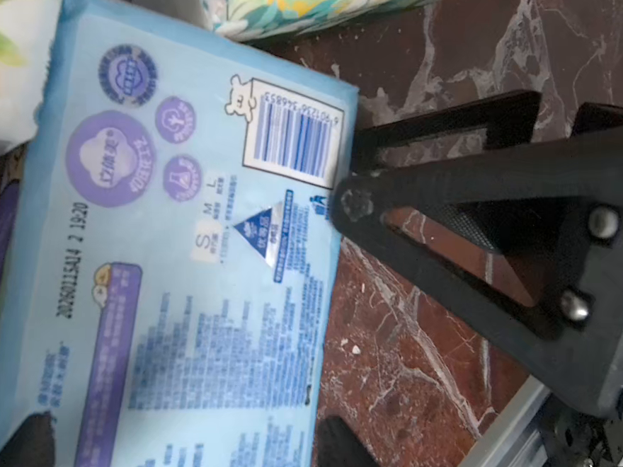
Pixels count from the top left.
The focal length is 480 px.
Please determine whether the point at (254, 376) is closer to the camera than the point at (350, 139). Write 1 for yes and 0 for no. 1
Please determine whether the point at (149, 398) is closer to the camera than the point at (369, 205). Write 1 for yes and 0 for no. 1
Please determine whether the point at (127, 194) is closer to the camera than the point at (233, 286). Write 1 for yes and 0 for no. 1
